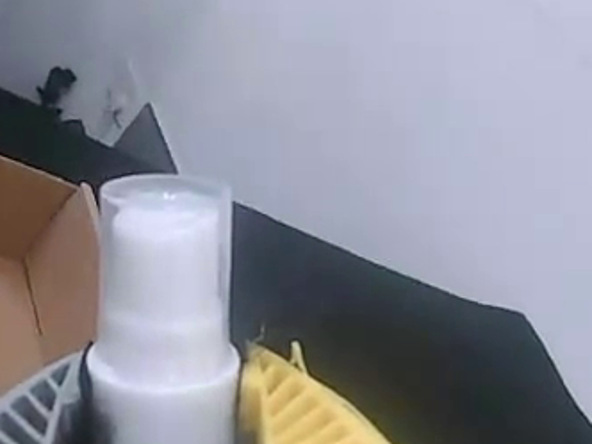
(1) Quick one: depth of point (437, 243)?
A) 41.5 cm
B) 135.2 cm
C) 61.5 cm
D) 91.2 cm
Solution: D
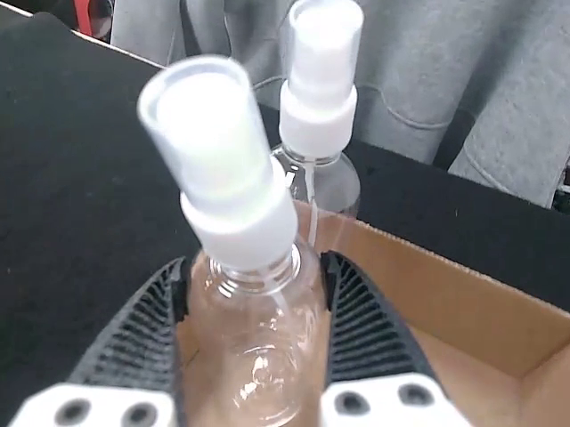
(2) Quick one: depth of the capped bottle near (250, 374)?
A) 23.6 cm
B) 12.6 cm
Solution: B
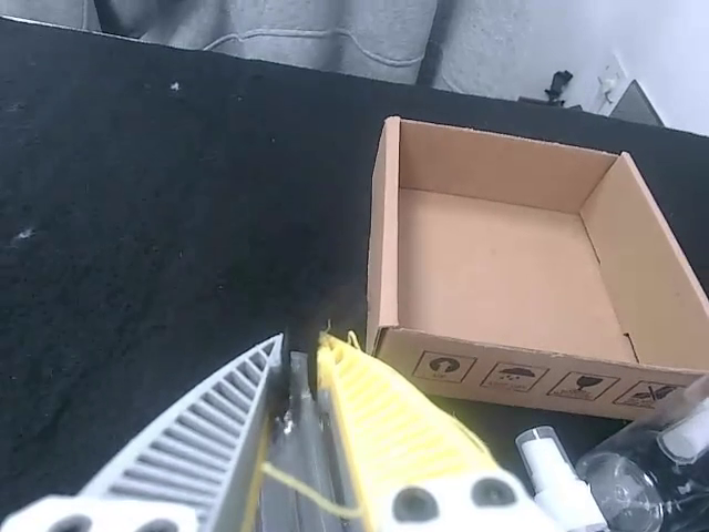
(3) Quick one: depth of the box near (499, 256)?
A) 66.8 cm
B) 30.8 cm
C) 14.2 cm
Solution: B
